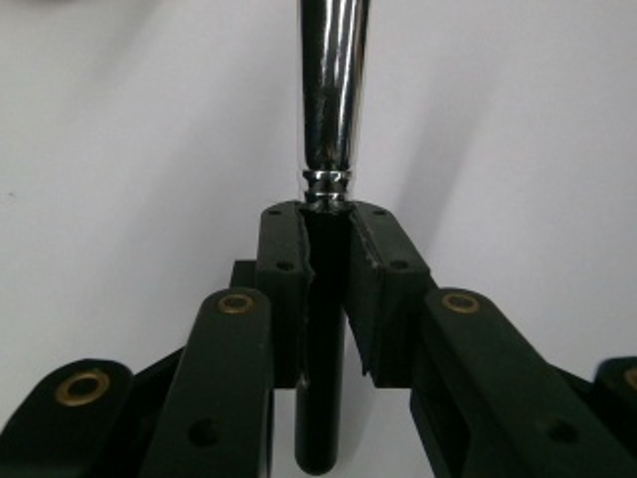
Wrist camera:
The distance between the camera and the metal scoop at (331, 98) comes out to 9.0 cm.
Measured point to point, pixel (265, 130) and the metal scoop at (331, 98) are 7.6 cm apart.
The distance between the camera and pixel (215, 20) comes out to 17.9 cm.
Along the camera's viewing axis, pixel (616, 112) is 16.6 cm out.
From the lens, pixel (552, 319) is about 13.9 cm away.
